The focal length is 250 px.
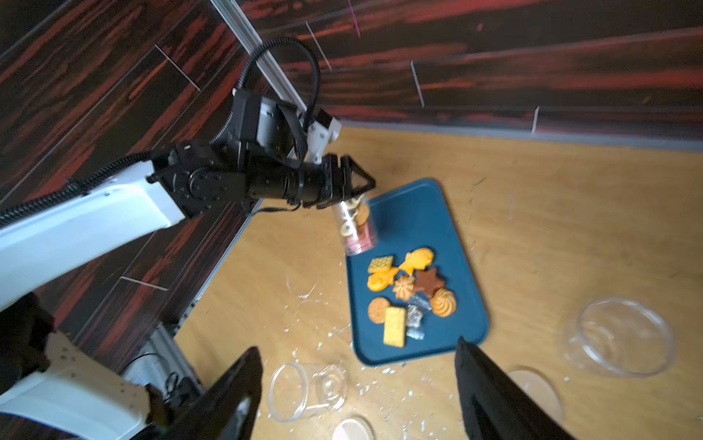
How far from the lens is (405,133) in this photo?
0.627 metres

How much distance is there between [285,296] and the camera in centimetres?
55.1

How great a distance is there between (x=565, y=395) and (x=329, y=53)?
71.0 cm

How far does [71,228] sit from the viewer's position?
228mm

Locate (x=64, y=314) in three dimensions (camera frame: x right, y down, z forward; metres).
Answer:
(-0.639, 0.197, 0.540)

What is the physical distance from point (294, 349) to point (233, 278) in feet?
0.912

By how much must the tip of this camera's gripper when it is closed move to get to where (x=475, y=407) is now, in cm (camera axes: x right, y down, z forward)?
(4.0, 0.9, -1.2)

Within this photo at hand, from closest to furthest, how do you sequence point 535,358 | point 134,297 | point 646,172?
point 535,358, point 646,172, point 134,297

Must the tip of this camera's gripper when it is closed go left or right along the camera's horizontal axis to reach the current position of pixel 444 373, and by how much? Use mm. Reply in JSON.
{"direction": "right", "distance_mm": 130}

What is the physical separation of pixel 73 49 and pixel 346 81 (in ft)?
1.761

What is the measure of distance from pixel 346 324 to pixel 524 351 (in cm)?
27.9

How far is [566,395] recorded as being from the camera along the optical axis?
0.300m

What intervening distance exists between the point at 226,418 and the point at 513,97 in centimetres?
57.6

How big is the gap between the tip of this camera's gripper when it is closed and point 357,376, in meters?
0.372

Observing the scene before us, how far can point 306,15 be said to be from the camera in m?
0.531

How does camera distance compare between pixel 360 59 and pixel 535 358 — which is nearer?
pixel 535 358

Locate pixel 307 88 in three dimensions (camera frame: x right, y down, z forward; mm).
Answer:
(-146, -365, 747)

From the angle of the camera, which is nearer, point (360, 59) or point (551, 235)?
point (551, 235)

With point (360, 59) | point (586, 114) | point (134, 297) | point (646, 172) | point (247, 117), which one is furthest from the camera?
point (134, 297)

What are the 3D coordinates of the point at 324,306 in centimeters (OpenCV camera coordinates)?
(-6.3, 16.6, 49.7)

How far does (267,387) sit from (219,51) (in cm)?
75.3

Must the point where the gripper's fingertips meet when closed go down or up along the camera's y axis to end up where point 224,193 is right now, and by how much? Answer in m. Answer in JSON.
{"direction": "up", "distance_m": 0.078}

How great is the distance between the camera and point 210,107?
0.656 meters

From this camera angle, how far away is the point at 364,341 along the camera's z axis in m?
0.429

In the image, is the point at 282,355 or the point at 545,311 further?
the point at 282,355

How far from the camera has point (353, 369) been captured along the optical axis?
41.8 centimetres

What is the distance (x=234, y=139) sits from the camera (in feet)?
0.966
